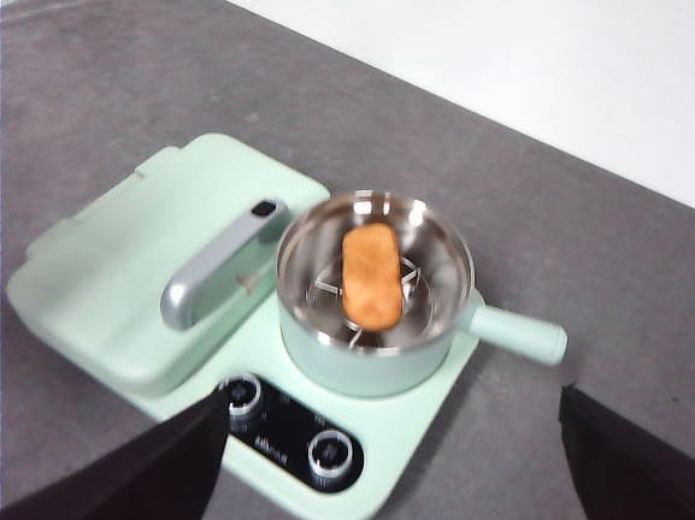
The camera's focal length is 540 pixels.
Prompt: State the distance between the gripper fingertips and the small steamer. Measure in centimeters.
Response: 35.5 cm.

